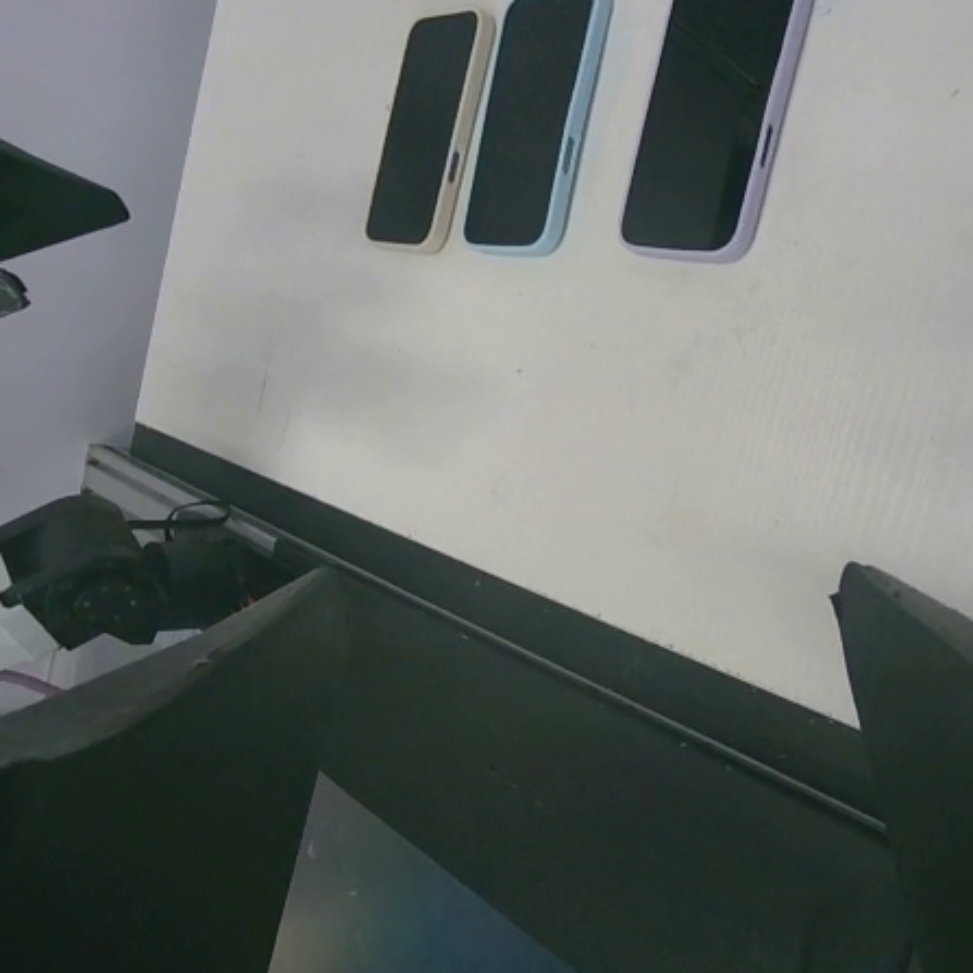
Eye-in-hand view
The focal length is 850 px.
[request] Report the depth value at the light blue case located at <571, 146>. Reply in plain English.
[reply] Around 17.9 inches.
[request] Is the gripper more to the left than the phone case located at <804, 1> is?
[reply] Yes.
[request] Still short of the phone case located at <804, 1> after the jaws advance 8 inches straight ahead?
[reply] Yes.
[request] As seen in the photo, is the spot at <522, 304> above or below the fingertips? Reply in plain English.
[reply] In the photo, the spot at <522, 304> is above the fingertips.
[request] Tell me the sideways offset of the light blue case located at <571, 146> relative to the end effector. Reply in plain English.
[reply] 0.6 inches to the left, more or less.
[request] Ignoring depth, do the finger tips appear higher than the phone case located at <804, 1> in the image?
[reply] No.
